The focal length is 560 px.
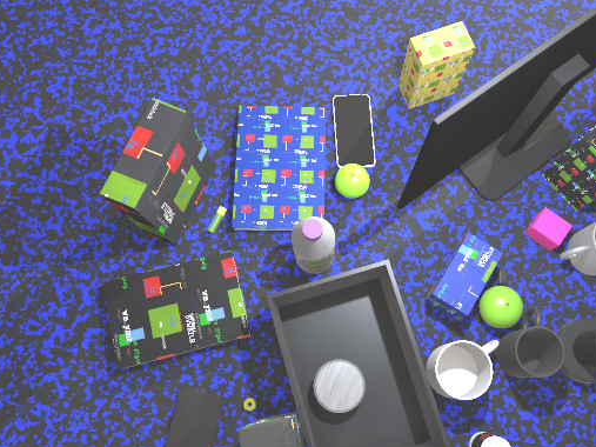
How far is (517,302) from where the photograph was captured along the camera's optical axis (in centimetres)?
90.7

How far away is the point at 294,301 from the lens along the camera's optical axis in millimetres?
974

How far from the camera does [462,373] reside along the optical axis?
0.937 meters

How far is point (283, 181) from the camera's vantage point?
1.025 m

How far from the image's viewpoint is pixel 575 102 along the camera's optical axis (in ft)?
3.501

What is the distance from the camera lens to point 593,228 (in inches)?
35.41

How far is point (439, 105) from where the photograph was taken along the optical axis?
107.8 cm

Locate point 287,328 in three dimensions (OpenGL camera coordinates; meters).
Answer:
(-0.017, -0.182, -0.973)

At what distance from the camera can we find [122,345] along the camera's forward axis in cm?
95.6

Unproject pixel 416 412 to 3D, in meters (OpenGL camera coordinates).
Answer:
(0.200, -0.318, -0.925)

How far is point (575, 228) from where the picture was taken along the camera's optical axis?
999mm

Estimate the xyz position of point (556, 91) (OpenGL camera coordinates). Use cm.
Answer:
(37.8, 19.3, -79.1)
